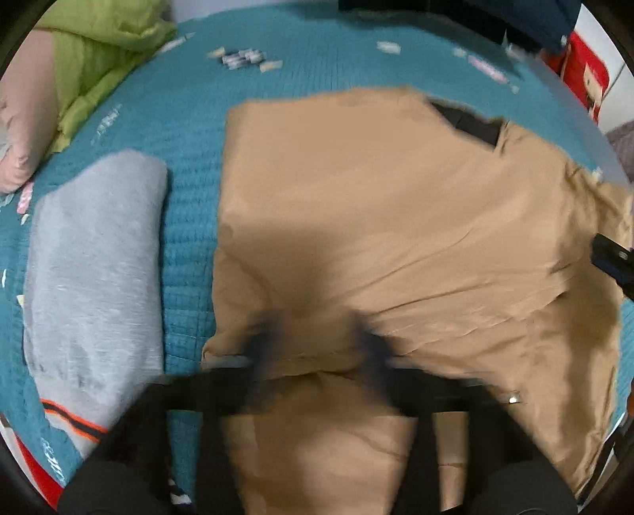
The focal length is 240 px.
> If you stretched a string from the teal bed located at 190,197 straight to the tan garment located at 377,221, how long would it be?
around 154 mm
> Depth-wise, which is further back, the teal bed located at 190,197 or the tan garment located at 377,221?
the teal bed
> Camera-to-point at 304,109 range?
around 183 mm
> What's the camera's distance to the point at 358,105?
around 190 mm
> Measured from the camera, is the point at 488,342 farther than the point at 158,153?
nope
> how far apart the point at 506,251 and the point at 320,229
around 150 mm
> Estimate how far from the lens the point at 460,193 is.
around 164 mm
